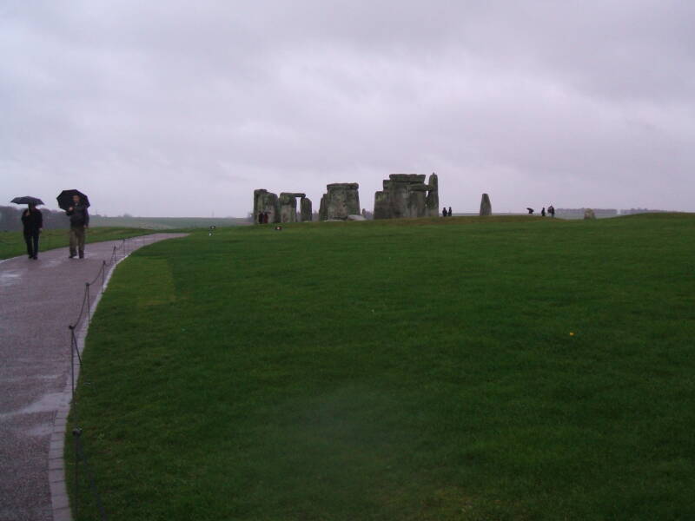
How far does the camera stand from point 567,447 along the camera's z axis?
17.6ft

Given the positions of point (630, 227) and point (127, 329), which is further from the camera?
point (630, 227)

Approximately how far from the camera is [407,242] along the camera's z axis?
21.3 m

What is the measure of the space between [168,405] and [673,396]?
4849mm

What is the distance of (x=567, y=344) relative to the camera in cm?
791

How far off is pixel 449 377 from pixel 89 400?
3.87m

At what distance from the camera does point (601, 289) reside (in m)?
10.8

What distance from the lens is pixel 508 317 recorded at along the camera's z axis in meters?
9.15

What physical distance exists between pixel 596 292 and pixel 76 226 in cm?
1569

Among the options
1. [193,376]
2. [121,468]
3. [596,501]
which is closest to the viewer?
[596,501]

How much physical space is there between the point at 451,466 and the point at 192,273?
11.3 meters

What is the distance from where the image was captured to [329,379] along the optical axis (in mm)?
7348

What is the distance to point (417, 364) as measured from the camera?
7.56 metres

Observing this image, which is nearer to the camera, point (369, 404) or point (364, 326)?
point (369, 404)

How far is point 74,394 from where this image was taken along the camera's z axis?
7.47 m

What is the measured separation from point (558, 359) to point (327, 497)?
348 cm

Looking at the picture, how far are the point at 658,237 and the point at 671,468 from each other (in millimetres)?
16126

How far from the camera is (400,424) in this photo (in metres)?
6.10

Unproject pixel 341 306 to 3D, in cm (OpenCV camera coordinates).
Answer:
(-9, 70, 1051)

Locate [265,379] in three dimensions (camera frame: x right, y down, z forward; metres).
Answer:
(-0.88, 1.29, 7.42)

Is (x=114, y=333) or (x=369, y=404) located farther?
(x=114, y=333)

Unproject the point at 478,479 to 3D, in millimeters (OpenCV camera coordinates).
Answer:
(953, 1599, 5016)

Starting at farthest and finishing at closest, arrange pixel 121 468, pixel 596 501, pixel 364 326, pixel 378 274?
pixel 378 274
pixel 364 326
pixel 121 468
pixel 596 501
